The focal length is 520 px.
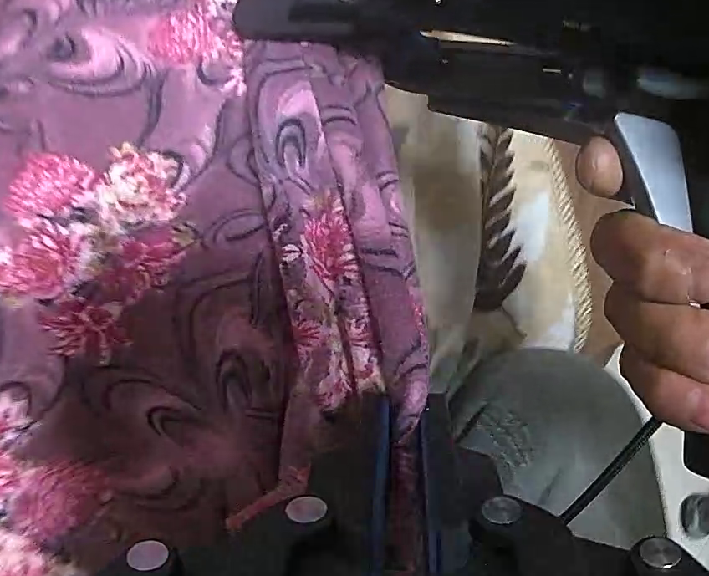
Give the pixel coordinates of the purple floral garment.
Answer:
(93, 198)

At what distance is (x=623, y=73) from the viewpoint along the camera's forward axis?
0.379 feet

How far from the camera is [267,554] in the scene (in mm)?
68

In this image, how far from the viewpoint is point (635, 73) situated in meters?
0.11

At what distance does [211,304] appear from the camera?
0.13m

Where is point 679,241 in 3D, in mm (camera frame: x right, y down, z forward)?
(81, -12, 110)

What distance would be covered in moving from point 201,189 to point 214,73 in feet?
0.12

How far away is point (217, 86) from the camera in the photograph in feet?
0.44

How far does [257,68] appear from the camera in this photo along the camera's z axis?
138 millimetres

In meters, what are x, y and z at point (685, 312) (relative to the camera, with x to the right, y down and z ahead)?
(0.086, 0.007, 0.114)

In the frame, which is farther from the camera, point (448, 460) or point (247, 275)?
point (247, 275)

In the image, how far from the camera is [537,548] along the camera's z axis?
0.07 m

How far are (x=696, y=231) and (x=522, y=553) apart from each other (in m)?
0.10

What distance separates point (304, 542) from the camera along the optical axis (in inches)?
2.86

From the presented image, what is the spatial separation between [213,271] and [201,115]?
0.04 m

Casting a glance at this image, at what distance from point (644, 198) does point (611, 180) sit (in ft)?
0.04
